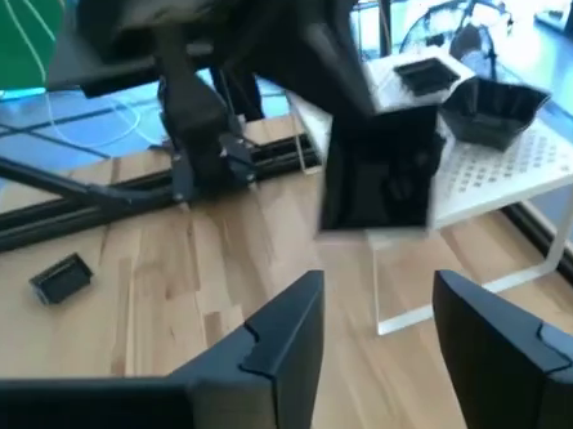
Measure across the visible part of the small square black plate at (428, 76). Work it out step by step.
Actual size ~ 6.1 cm
Opposite edges: (404, 82), (451, 70)
Size in the image = sqrt((451 - 404)**2 + (82 - 70)**2) = 49 px
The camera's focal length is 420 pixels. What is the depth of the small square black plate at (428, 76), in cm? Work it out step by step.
Distance = focal length * actual size / size in the image = 420 * 6.1 / 49 = 52.3 cm
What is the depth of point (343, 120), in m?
0.207
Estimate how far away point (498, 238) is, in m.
0.534
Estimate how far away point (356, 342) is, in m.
0.447
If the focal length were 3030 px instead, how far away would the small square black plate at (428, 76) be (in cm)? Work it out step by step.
Distance = focal length * actual size / size in the image = 3030 * 6.1 / 49 = 377.2 cm
